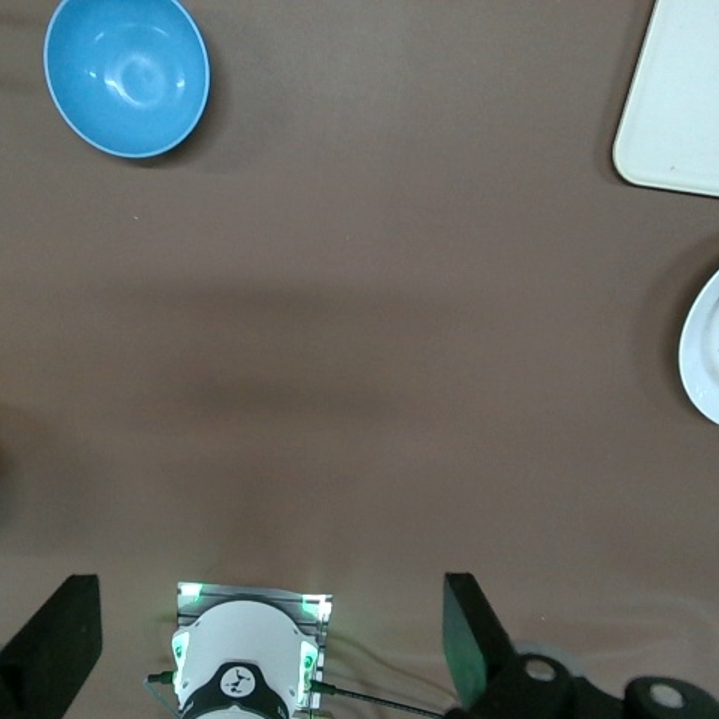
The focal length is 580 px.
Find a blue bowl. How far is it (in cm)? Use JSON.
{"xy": [128, 60], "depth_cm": 50.0}
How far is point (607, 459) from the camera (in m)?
0.66
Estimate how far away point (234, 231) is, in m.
0.56
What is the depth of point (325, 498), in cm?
67.0
